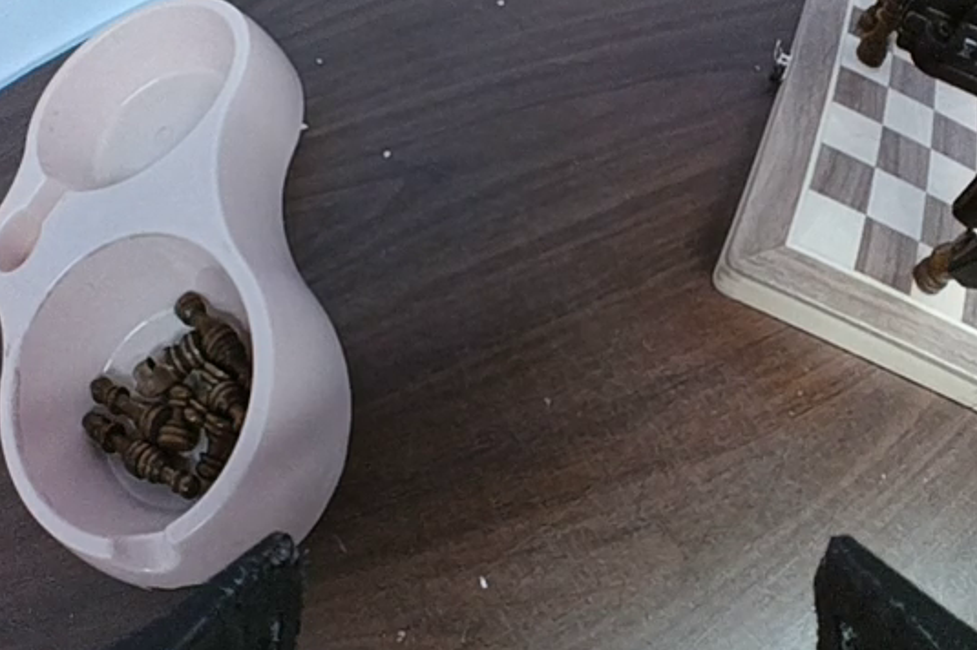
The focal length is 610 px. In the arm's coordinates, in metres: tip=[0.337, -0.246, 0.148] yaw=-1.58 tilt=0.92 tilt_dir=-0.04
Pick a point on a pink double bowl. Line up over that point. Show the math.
Pink double bowl: pixel (143, 198)
Where the gripper would land: (548, 569)
Error right in the image ≈ -0.174 m
Error up in the image ≈ 0.128 m
Image right, in the arm's axes = (cos(yaw), sin(yaw)) = (cos(-1.58), sin(-1.58)) = (-0.009, -1.000)
Image up, in the arm's axes = (-sin(yaw), cos(yaw)) = (1.000, -0.009)
Move = error right × image right + error up × image up = -0.174 × (-0.009, -1.000) + 0.128 × (1.000, -0.009) = (0.130, 0.173) m
Target = tip + move = (0.337, -0.246) + (0.130, 0.173) = (0.467, -0.073) m
Length of the move = √(0.130² + 0.173²) = 0.216 m
Lined up before moving (within 0.02 m)? 0.216 ≥ 0.02, so no
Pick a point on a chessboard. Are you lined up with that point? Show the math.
Chessboard: pixel (870, 152)
Where the gripper would land: (548, 569)
Error right in the image ≈ 0.156 m
Error up in the image ≈ 0.179 m
Image right, in the arm's axes = (cos(yaw), sin(yaw)) = (cos(-1.58), sin(-1.58)) = (-0.009, -1.000)
Image up, in the arm's axes = (-sin(yaw), cos(yaw)) = (1.000, -0.009)
Move = error right × image right + error up × image up = 0.156 × (-0.009, -1.000) + 0.179 × (1.000, -0.009) = (0.178, -0.158) m
Target = tip + move = (0.337, -0.246) + (0.178, -0.158) = (0.515, -0.404) m
Length of the move = √(0.178² + (-0.158)²) = 0.238 m
Lined up (within 0.02 m)? 0.238 ≥ 0.02, so no
